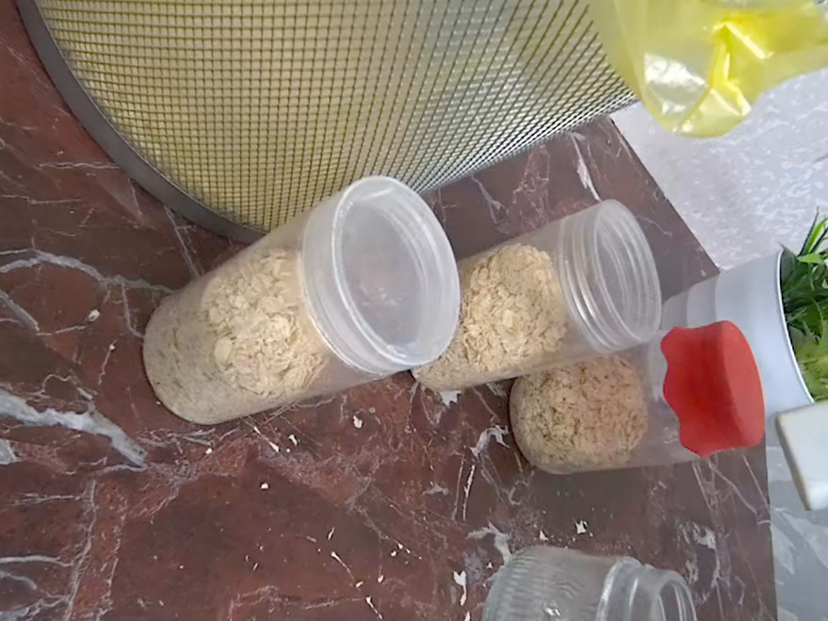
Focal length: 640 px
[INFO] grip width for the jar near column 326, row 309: 5.4 centimeters
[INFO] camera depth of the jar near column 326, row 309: 17.6 centimeters
